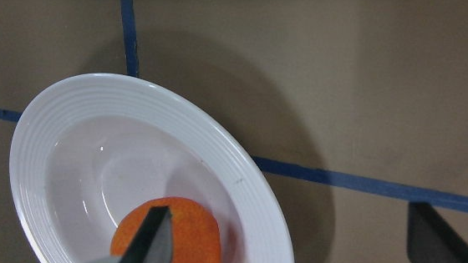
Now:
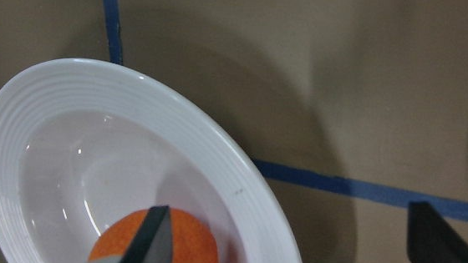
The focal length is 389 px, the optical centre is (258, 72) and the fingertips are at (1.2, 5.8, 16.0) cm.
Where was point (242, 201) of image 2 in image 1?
[242, 189]
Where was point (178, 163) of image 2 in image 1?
[186, 158]
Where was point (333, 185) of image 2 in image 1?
[315, 176]
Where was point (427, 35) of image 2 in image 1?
[387, 57]
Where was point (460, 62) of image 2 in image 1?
[413, 78]
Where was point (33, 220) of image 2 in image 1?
[56, 211]
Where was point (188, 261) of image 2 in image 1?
[197, 239]
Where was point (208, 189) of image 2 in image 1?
[212, 180]
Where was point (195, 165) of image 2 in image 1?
[201, 159]
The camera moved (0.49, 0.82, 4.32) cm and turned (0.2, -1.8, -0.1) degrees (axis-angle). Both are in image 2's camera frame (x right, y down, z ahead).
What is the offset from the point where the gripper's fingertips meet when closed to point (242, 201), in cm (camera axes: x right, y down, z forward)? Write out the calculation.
Match in image 1: (242, 189)
Lens distortion: small
With the camera's turn undone = (242, 189) rotated by (-0.2, 1.8, 0.1) degrees = (254, 190)
Parallax in x = 254 - 242 = 12 px
Pixels from centre = 254 - 258 = -4 px
Depth = (focal length · move right - pixels from centre · move ahead) / parallax = (389 · 0.49 - (-4) · 4.32) / 12 = (190.61 - (-17.28)) / 12 = 207.89 / 12 = 17.3 cm
Right of the camera = (x - centre x) · depth / focal length = (242 - 258) · 17.3 / 389 = -0.7 cm
Down from the camera = (y - centre y) · depth / focal length = (201 - 72) · 17.3 / 389 = 5.7 cm
Offset = (right, down, depth) - fingertips = (-0.7, 5.7, 17.3) - (1.2, 5.8, 16.0) = (-1.9, -0.1, 1.3) cm
Would the fingertips close on that exact spot? maybe
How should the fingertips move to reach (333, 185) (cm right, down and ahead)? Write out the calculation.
Match in image 1: (315, 176)
Lens distortion: small
With the camera's turn undone = (315, 176) rotated by (-0.2, 1.8, 0.1) degrees = (327, 178)
Parallax in y = 178 - 185 = -7 px, too small to triangulate
Estimated depth ≈ 19.4 cm
Right of the camera = (x - centre x) · depth / focal length = (333 - 258) · 19.4 / 389 = 3.7 cm
Down from the camera = (y - centre y) · depth / focal length = (185 - 72) · 19.4 / 389 = 5.6 cm
Offset = (right, down, depth) - fingertips = (3.7, 5.6, 19.4) - (1.2, 5.8, 16.0) = (2.5, -0.2, 3.4) cm
Would the fingertips close on that exact spot? no
